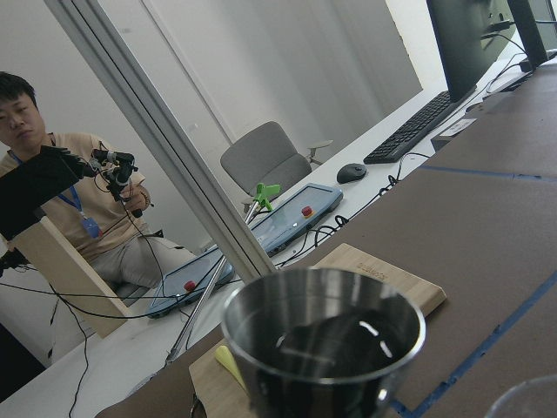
What's the spatial distance between the surface at (78, 396) and the surface at (285, 140)?
(a) 1.13 metres
(b) 1.71 metres
(c) 2.57 metres
(d) 3.86 metres
b
Ranking the surface at (30, 46) and the surface at (78, 396) by distance from the camera, which comes out farther?
(a) the surface at (30, 46)
(b) the surface at (78, 396)
a
please estimate depth for the surface at (285, 140)
(a) 4.48 metres
(b) 2.37 metres
(c) 8.46 metres
b
What's farther from the viewpoint: the surface at (63, 242) or the surface at (72, 222)?
(a) the surface at (63, 242)
(b) the surface at (72, 222)
b
